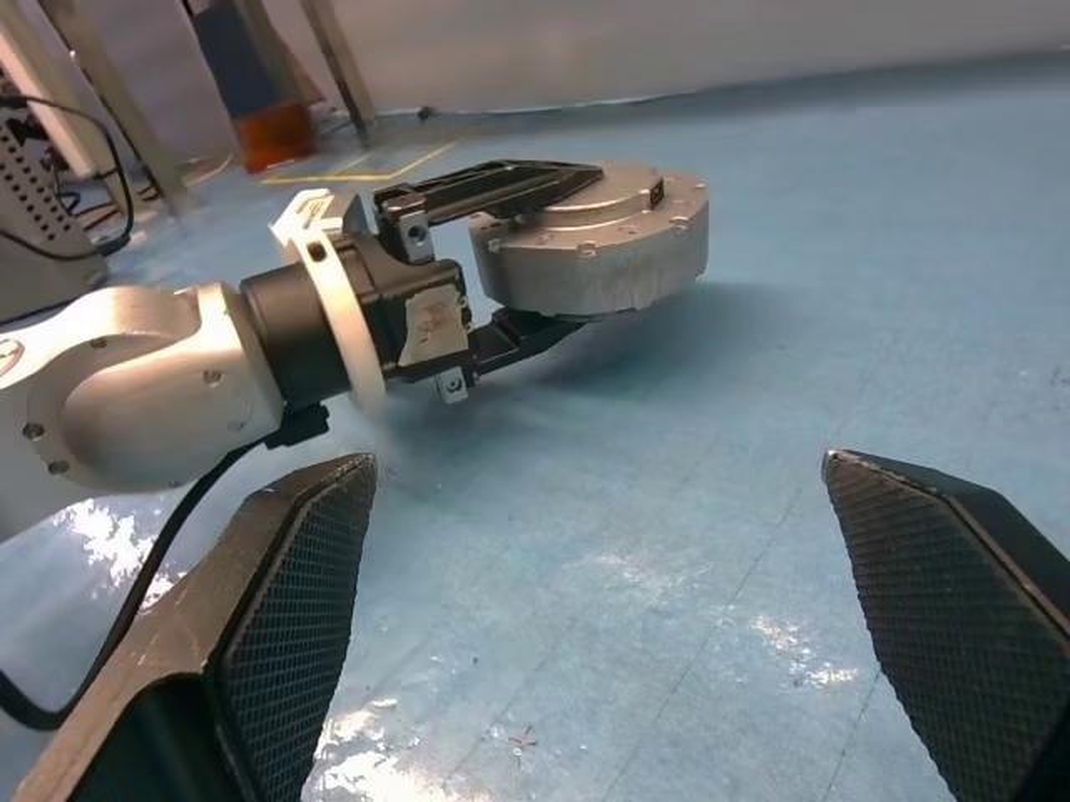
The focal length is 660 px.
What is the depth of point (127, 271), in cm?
73.1
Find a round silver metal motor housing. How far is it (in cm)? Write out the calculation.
Position in the image: (626, 243)
Edges: (479, 267), (707, 216)
Size in the image = sqrt((707 - 479)^2 + (267 - 216)^2) = 234 px
Actual size: about 9.1 cm
Distance from the camera = focal length * actual size / size in the image = 660 * 9.1 / 234 = 25.7 cm
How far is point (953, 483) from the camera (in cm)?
7.9
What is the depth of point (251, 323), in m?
0.22
